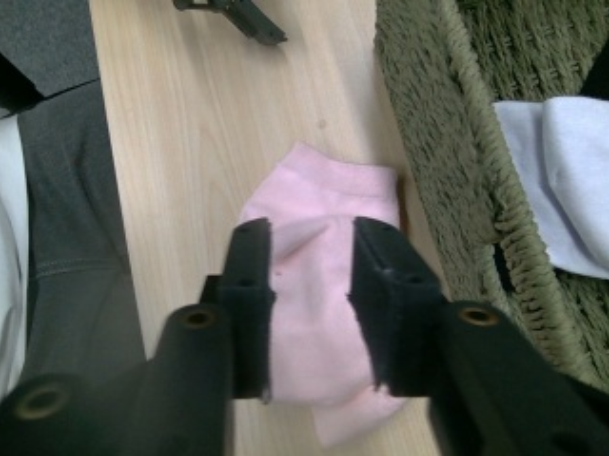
How far away from the viewer does the pink sock at pixel [318, 285] sit? 10.0 inches.
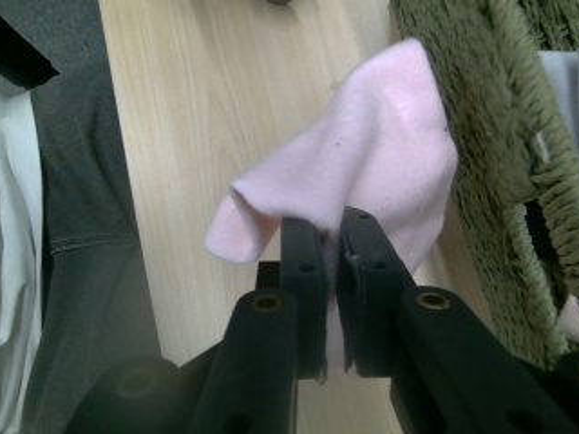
How far away from the viewer does the spot at [286, 120] sit? 9.7 inches.
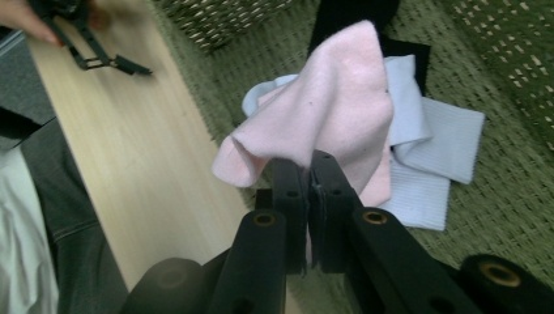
How far away from the viewer does the pale blue sock at pixel [431, 143] sit? 10.3 inches.
